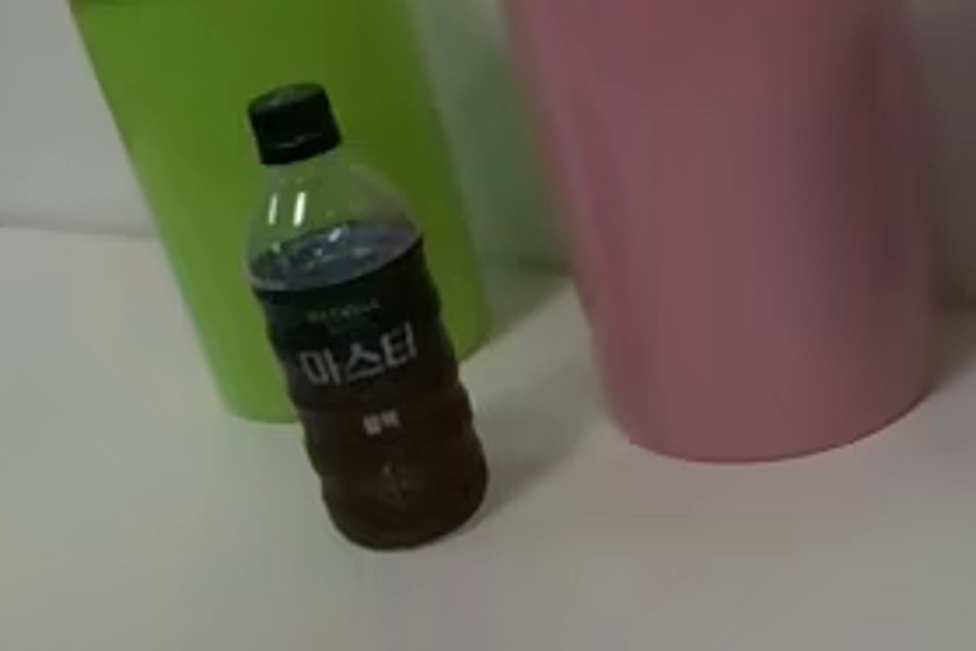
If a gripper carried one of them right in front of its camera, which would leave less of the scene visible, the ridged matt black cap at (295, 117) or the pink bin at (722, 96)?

the pink bin

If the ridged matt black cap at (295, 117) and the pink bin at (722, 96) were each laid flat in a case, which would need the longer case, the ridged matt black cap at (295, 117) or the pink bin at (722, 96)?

the pink bin

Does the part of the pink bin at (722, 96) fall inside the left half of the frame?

no

